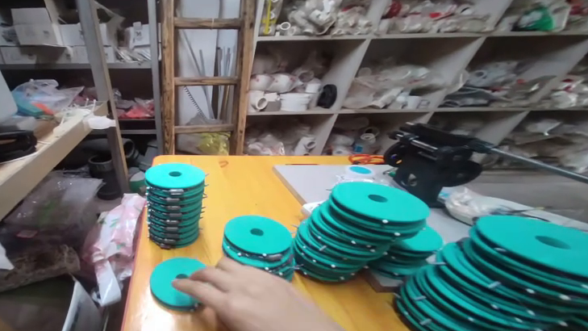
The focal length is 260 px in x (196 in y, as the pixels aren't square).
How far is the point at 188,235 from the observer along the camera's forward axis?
345 mm

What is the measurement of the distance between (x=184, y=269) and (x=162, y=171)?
0.562ft

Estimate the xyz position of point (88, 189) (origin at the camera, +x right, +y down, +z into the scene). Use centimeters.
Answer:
(-45.6, 7.5, 47.8)

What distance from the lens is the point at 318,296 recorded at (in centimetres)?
35.3

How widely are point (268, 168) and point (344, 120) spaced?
1.46 meters

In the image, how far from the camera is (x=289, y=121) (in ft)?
5.76

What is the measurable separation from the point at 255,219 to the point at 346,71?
1.40m

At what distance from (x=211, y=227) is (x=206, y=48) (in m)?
1.28

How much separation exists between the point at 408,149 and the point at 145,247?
0.52 m

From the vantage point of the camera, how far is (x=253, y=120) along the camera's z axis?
1.80 m

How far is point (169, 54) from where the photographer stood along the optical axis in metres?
0.95

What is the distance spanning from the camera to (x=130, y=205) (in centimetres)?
41.9

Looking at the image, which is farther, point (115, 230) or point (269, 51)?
point (269, 51)

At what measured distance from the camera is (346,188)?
12.87 inches

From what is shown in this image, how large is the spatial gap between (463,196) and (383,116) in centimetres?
161.5

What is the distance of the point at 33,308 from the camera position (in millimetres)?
213

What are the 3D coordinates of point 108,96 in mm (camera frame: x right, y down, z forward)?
(-302, -166, 373)

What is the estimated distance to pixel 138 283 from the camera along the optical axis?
0.27m

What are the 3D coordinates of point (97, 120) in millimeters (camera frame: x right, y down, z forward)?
(-250, -85, 282)
